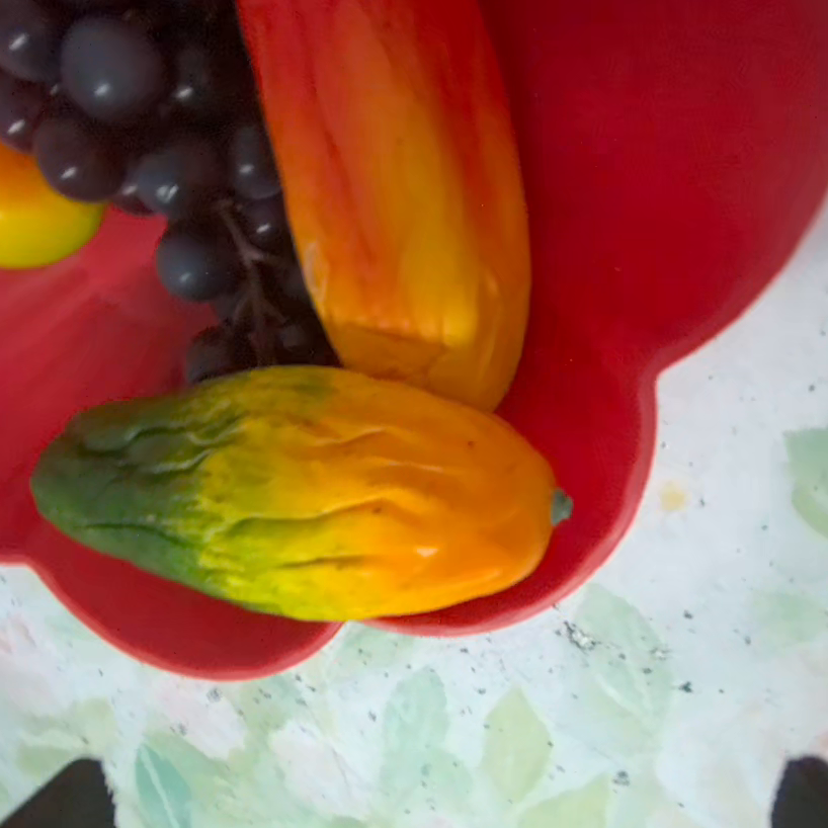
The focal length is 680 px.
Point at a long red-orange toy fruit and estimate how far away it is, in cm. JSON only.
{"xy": [374, 80], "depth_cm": 12.2}
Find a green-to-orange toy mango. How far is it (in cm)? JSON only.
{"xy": [301, 502], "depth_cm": 12.0}
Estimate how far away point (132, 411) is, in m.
0.152
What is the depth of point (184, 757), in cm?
26.3
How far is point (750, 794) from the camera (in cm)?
21.1
